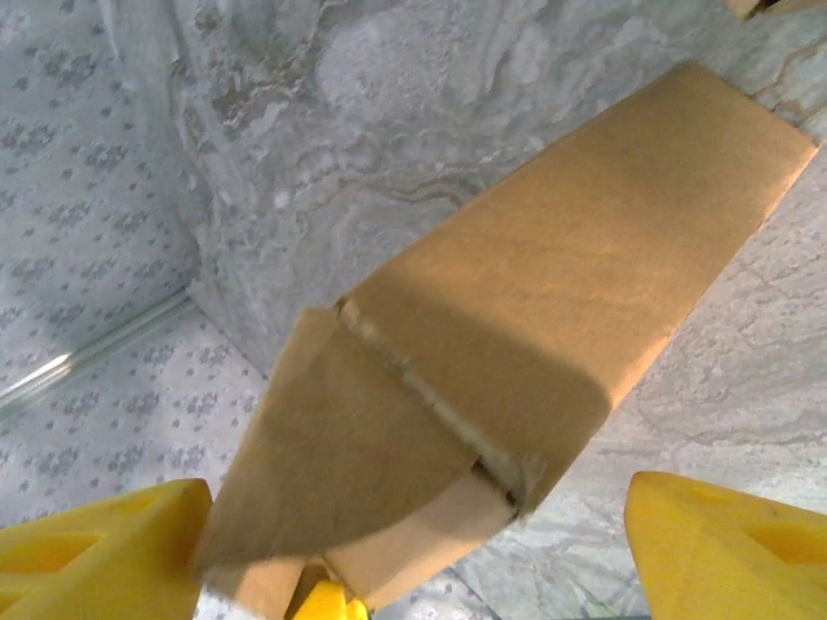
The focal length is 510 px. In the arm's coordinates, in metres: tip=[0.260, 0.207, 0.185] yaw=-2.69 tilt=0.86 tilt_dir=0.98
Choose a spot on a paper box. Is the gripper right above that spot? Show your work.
Paper box: at (429, 406)
Where the gripper would land: (757, 152)
Offset right in the image ≈ -0.006 m
Offset up in the image ≈ 0.016 m (as if seen from straight overhead; perspective puts the point's pixel below the landing spot)
Image right, in the arm's axes = (cos(yaw), sin(yaw)) = (cos(-2.69), sin(-2.69)) = (-0.900, -0.436)
Image up, in the arm's axes = (-sin(yaw), cos(yaw)) = (0.436, -0.900)
Move = offset right × image right + offset up × image up = -0.006 × (-0.900, -0.436) + 0.016 × (0.436, -0.900) = (0.012, -0.012) m
Target = tip + move = (0.260, 0.207) + (0.012, -0.012) = (0.272, 0.195) m
Length of the move = √(0.012² + (-0.012)²) = 0.017 m
Lined up (within 0.02 m)? 0.017 < 0.02, so yes
